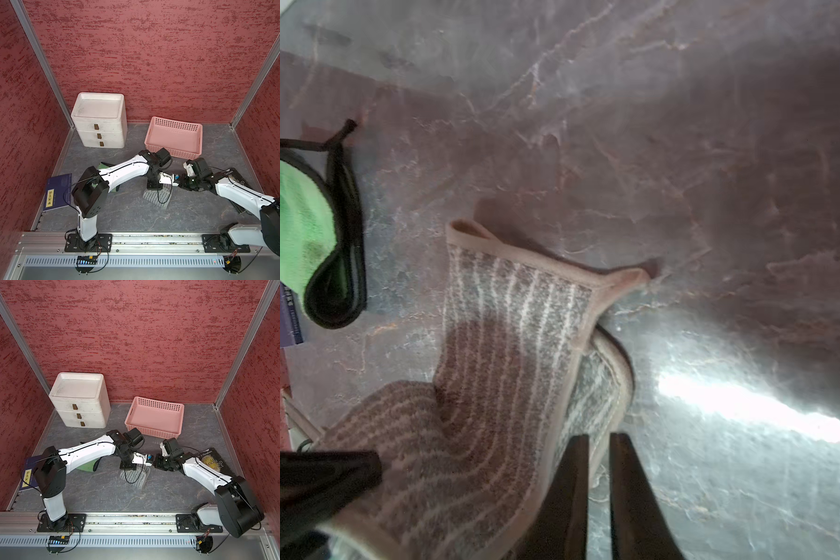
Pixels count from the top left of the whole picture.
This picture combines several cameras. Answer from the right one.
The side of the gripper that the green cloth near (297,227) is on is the left.
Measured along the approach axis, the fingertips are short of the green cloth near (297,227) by 24.5 centimetres.
